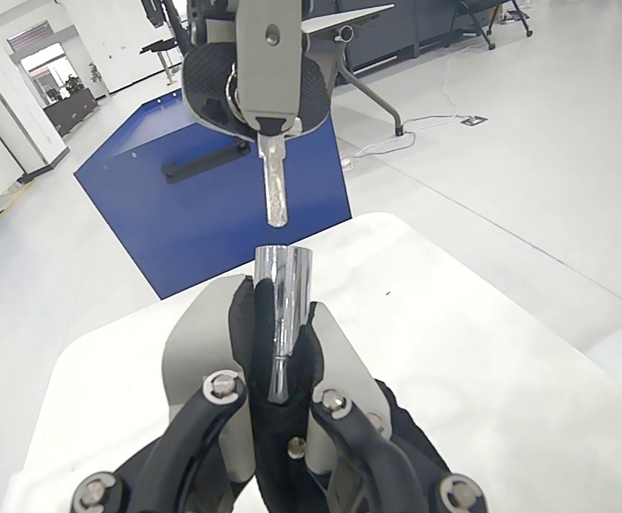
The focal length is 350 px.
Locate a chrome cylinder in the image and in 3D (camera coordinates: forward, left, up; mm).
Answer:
[281, 301], at (107, 9, -13)

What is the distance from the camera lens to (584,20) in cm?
388.5

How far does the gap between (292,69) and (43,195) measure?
206.92 inches

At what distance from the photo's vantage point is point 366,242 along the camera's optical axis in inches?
22.15

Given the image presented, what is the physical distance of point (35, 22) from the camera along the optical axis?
5581 mm

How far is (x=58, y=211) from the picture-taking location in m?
3.443

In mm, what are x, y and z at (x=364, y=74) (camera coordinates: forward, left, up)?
(4558, -624, 2136)

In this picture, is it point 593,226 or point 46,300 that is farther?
point 46,300

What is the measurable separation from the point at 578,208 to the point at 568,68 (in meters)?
2.001

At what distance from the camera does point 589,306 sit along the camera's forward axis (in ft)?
3.672

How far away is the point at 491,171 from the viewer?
194.4 centimetres

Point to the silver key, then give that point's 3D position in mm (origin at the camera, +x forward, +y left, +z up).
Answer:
(275, 186), at (143, 14, 27)

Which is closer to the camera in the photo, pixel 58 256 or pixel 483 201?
pixel 483 201

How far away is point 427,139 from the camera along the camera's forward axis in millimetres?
2487

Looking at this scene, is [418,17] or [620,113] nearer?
[620,113]

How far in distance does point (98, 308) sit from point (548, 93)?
314.3 centimetres

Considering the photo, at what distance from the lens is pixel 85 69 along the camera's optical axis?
20.382 feet

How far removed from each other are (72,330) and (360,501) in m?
2.046

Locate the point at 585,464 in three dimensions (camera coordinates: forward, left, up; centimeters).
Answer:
(24.5, -20.5, -15.2)

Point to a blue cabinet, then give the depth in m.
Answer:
[177,169], 0.547 m
